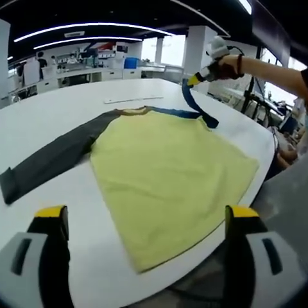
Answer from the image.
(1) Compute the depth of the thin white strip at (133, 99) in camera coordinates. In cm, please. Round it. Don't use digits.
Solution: fifty-eight centimetres
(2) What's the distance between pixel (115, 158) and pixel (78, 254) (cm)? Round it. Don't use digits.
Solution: nineteen centimetres
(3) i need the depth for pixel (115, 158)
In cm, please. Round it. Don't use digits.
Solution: twenty-six centimetres
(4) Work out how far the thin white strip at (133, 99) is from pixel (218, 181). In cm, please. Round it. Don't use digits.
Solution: fifty-one centimetres
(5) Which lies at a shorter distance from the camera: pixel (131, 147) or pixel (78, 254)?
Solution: pixel (78, 254)
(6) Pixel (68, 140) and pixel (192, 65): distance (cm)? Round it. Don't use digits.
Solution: four hundred fifty-two centimetres
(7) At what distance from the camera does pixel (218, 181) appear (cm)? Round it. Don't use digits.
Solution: twenty-four centimetres
